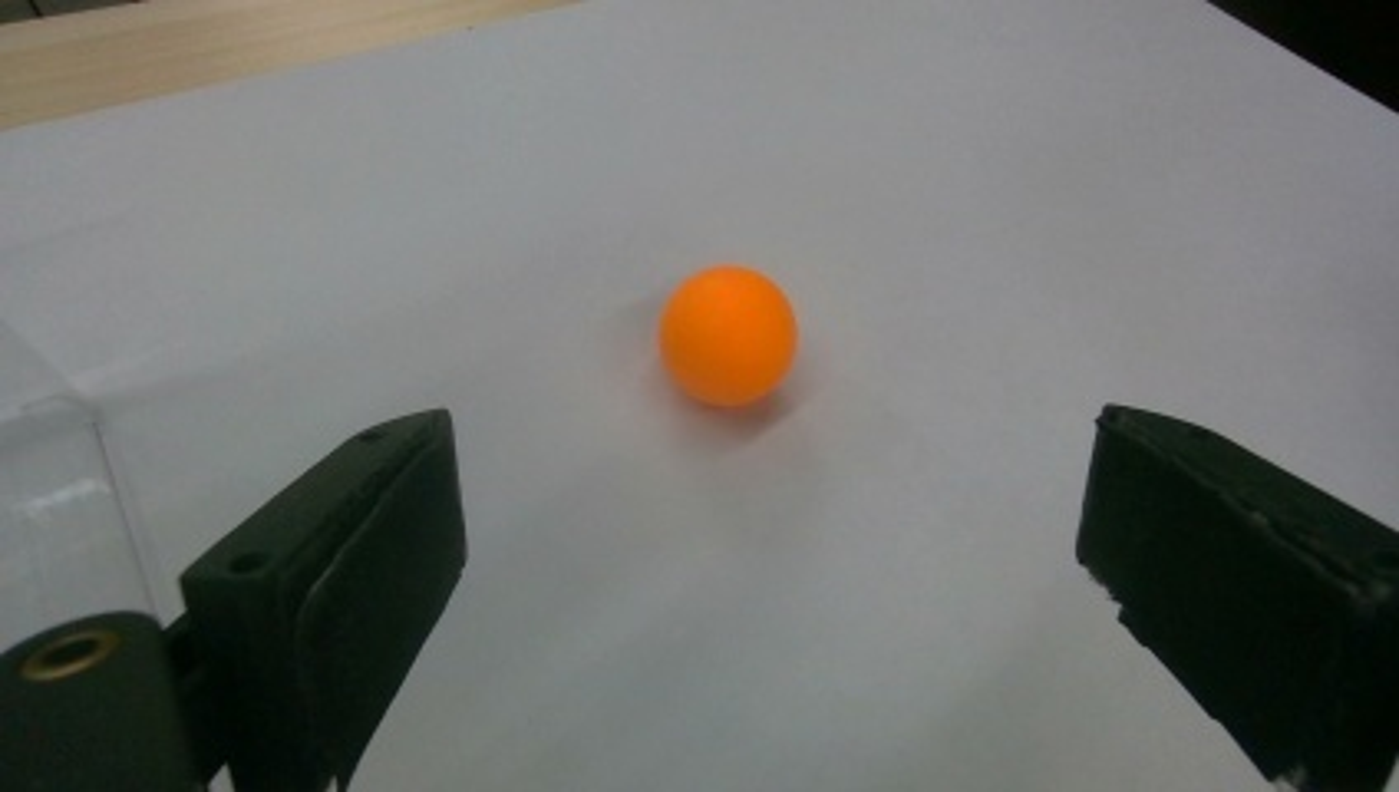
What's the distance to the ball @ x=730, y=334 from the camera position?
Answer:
193 millimeters
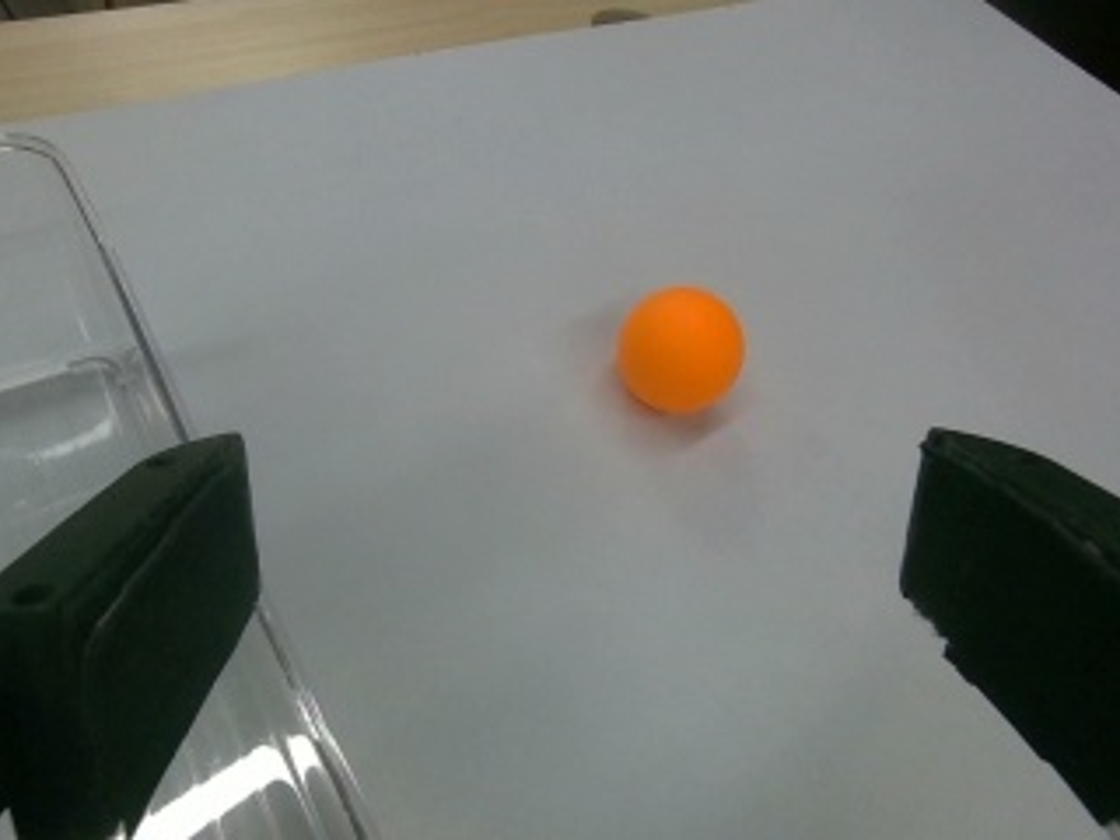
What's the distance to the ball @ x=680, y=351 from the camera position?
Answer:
230 millimeters
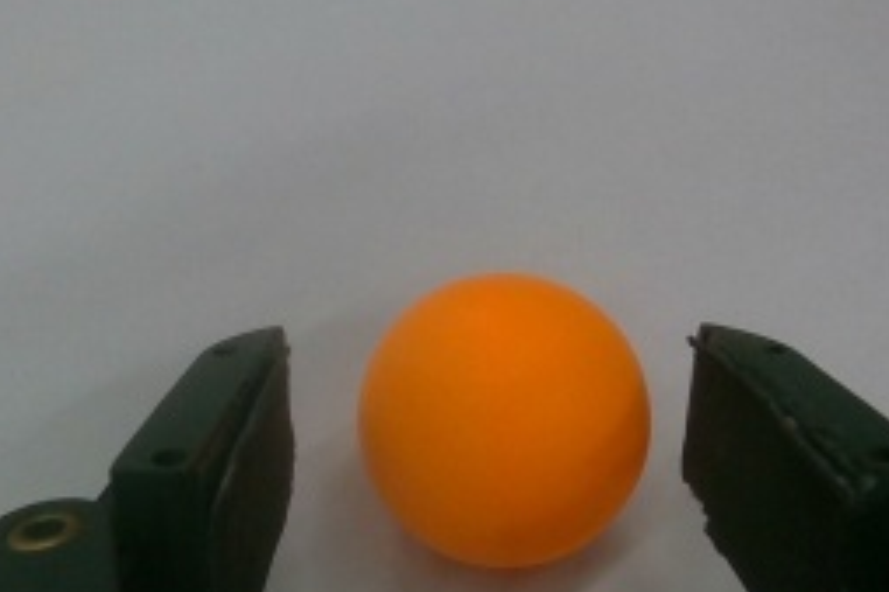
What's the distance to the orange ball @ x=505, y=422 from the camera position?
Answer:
93 millimeters
